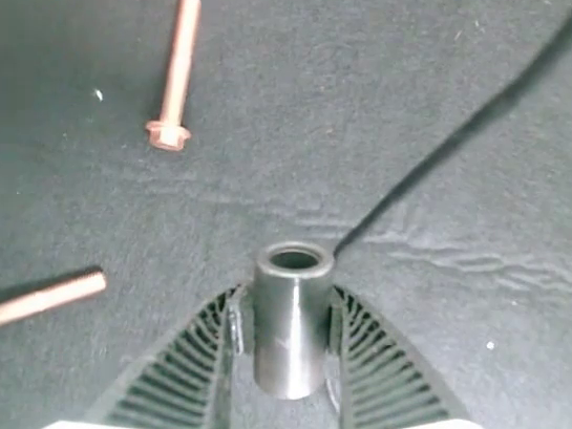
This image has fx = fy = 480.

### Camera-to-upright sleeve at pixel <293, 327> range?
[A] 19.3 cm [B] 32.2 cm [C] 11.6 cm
[C] 11.6 cm

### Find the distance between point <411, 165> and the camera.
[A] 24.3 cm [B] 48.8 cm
[A] 24.3 cm

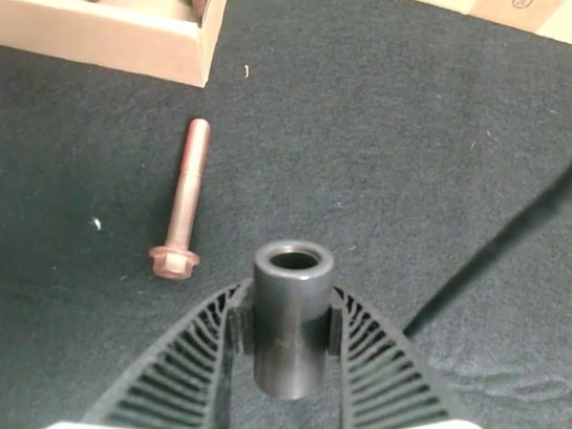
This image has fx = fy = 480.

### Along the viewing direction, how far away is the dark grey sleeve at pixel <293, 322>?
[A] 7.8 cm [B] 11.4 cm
[B] 11.4 cm

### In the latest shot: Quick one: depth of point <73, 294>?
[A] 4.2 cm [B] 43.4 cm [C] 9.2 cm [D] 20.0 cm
[D] 20.0 cm

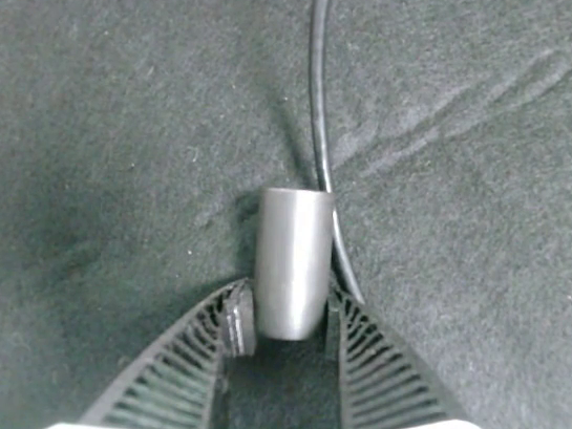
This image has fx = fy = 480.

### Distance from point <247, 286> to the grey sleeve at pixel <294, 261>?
1.4 cm

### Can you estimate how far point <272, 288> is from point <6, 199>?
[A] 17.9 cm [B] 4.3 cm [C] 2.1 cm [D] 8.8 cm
[D] 8.8 cm

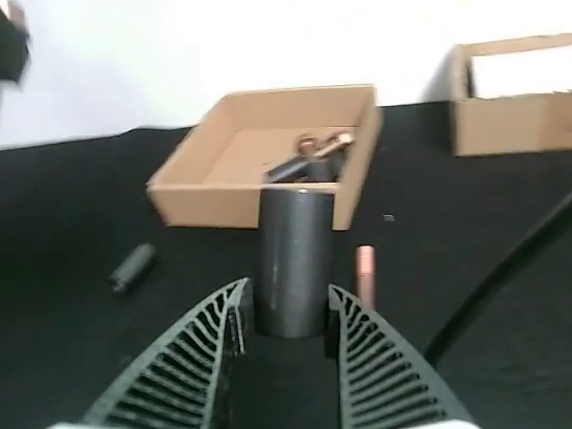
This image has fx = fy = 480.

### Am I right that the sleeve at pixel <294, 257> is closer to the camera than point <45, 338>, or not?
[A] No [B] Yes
[B] Yes

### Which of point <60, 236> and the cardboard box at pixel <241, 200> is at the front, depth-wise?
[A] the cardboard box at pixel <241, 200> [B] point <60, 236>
[A] the cardboard box at pixel <241, 200>

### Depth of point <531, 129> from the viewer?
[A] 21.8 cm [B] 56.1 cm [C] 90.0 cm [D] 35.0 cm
[D] 35.0 cm

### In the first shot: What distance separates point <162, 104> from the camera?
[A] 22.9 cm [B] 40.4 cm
[A] 22.9 cm

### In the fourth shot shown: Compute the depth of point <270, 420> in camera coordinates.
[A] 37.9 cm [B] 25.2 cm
[B] 25.2 cm

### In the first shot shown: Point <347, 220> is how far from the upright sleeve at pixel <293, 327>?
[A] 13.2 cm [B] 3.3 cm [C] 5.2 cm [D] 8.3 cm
[A] 13.2 cm

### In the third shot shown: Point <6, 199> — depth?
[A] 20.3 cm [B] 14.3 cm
[B] 14.3 cm

